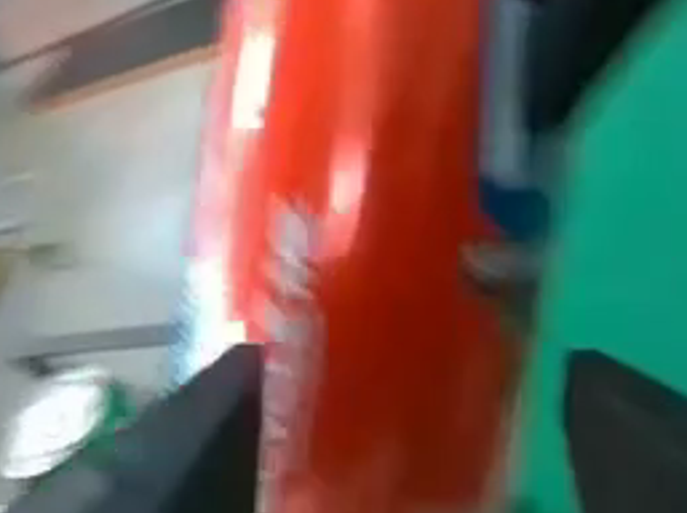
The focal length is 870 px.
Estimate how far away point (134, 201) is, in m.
2.628
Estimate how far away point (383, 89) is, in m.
0.129
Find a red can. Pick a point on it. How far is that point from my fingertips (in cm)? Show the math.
Where the fingertips would meet: pixel (416, 383), depth ≈ 11.0 cm
Red can: pixel (338, 223), depth ≈ 13.1 cm
Ahead = object depth − fingertip depth = 13.1 − 11.0 = 2.1 cm
Right of the fingertips ≈ -1.0 cm
Down from the fingertips ≈ -2.0 cm
Distance = √(ahead² + right² + down²) = √(2.1² + (-1.0)² + (-2.0)²) = 3.1 cm
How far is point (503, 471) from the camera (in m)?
0.144
